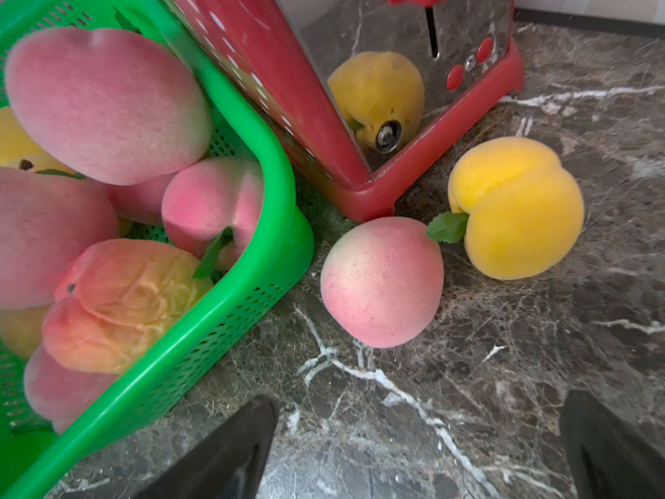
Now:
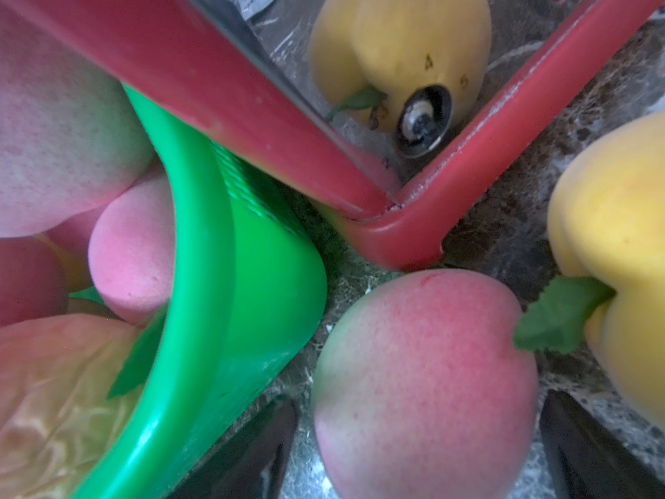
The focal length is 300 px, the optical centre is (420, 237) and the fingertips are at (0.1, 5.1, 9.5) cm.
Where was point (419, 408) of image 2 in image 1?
[385, 258]
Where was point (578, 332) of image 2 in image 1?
[456, 234]
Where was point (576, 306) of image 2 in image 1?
[454, 221]
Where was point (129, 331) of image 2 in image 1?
[189, 253]
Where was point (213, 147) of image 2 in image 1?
[281, 134]
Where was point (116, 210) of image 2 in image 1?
[190, 173]
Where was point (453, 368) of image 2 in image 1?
[400, 244]
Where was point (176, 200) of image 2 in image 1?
[261, 156]
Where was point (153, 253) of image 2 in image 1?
[217, 200]
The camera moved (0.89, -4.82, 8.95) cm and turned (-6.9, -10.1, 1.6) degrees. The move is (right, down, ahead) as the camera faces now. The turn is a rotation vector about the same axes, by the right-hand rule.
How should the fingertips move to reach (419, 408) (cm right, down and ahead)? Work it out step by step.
Same point in image 1: (385, 258)
Lens distortion: small
With the camera's turn undone = (385, 258) rotated by (6.9, 10.1, -1.6) degrees = (438, 222)
Parallax in y = 222 - 408 = -186 px
Pixels from centre = 222 - 237 = -15 px
Depth = (focal length × move down - pixels from centre × move ahead) / parallax = (300 × (-4.82) - (-15) × 8.95) / (-186) = (-1446 - (-134.25)) / (-186) = -1311.75 / (-186) = 7.1 cm
Right of the camera ≈ 0.0 cm
Down from the camera ≈ 3.8 cm
From the fingertips = (right, down, depth) - fingertips = (0.0, 3.8, 7.1) - (0.1, 5.1, 9.5) = (-0.1, -1.3, -2.4) cm
Would closing now pinch that exact spot? no
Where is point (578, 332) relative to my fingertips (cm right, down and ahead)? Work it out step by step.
Same point in image 1: (456, 234)
Lens distortion: small
With the camera's turn undone = (456, 234) rotated by (6.9, 10.1, -1.6) degrees = (511, 195)
Parallax in y = 195 - 332 = -137 px
Pixels from centre = 195 - 237 = -42 px
Depth = (focal length × move down - pixels from centre × move ahead) / parallax = (300 × (-4.82) - (-42) × 8.95) / (-137) = (-1446 - (-375.9)) / (-137) = -1070.1 / (-137) = 7.8 cm
Right of the camera ≈ 4.1 cm
Down from the camera ≈ 2.3 cm
From the fingertips = (right, down, depth) - fingertips = (4.1, 2.3, 7.8) - (0.1, 5.1, 9.5) = (4.0, -2.8, -1.7) cm
Would closing now pinch that exact spot? no
